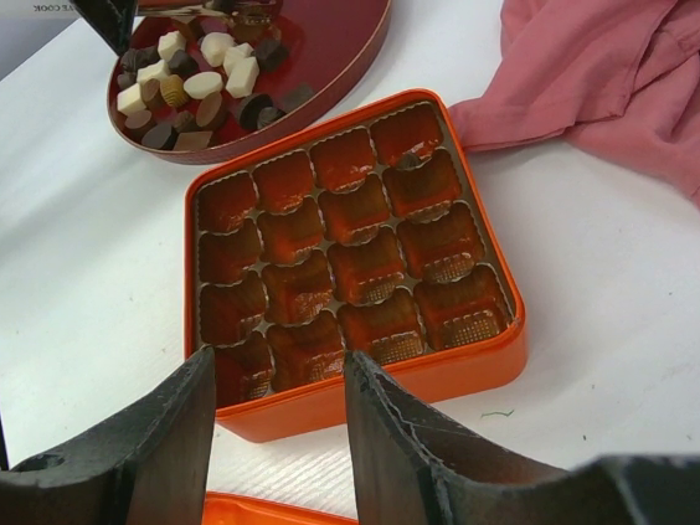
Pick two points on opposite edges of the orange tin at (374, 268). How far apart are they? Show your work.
Physical size ≈ 18.1 cm
Endpoints: (186, 343), (488, 223)
Apparent size = √((488 - 186)² + (343 - 223)²) = 325 px
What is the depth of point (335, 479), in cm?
30.3
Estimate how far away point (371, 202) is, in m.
0.345
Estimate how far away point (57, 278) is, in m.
0.488
